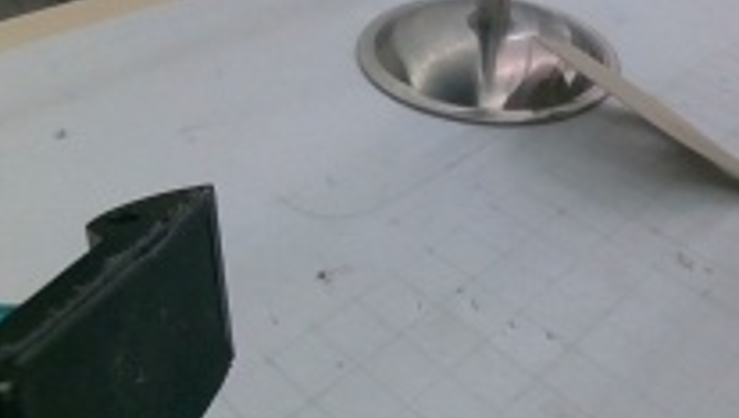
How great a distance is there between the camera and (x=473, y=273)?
0.306m

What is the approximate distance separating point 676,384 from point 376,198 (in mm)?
148

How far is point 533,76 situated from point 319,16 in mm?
144

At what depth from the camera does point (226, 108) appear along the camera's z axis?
399mm

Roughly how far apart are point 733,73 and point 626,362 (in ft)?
0.808

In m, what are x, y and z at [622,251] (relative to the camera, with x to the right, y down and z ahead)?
(0.106, 0.018, 0.314)

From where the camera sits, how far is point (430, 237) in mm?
323

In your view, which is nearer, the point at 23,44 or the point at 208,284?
the point at 208,284

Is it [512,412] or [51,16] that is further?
[51,16]

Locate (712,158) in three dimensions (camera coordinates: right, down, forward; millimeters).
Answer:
(162, -23, 345)

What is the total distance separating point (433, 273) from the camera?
307mm

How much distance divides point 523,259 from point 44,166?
212 millimetres

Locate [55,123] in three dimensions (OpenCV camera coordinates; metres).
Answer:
(-0.144, -0.041, 0.390)

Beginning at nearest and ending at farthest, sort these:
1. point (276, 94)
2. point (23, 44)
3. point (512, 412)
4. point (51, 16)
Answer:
point (512, 412)
point (276, 94)
point (23, 44)
point (51, 16)

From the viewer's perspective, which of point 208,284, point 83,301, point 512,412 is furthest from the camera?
point 512,412

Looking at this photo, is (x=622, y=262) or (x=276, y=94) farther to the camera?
(x=276, y=94)

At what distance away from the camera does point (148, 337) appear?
0.257ft

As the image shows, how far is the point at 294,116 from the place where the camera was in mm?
395

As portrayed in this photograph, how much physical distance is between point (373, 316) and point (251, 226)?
7.1 centimetres

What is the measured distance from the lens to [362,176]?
1.165 feet

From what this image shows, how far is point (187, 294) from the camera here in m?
0.086

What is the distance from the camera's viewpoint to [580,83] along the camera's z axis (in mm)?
410

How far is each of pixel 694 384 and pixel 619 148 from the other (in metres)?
0.145
